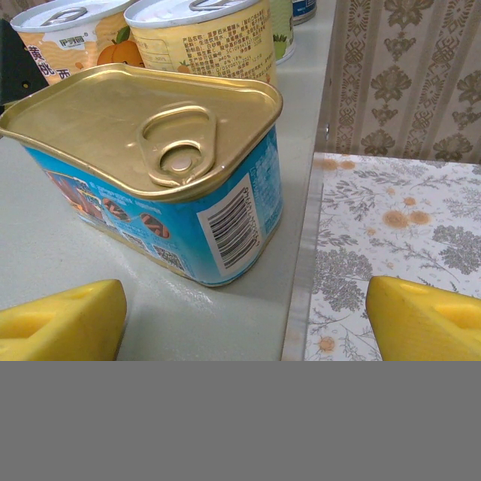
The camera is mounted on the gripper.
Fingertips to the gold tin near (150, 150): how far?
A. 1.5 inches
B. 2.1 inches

B

